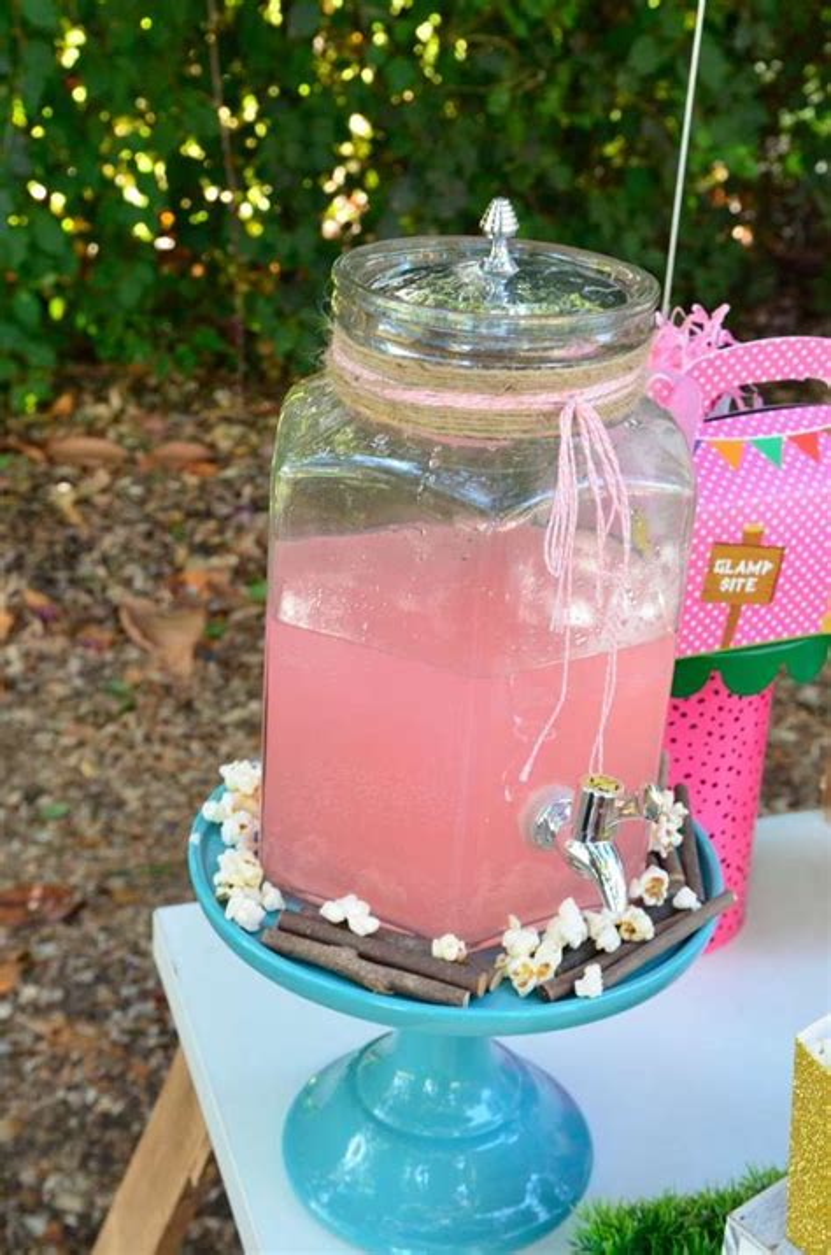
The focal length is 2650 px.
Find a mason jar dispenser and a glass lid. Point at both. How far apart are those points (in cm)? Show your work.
Mason jar dispenser: at (472, 584), depth ≈ 96.8 cm
Glass lid: at (497, 274), depth ≈ 100.3 cm
Offset across the image ≈ 11.9 cm
Depth offset = 100.3 − 96.8 = 3.5 cm
Total distance = √(offset across the image² + depth offset²) = √(11.9² + 3.5²) = 12.4 cm
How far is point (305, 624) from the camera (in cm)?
101.5
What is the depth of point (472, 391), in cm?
95.8
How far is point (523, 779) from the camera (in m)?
1.001
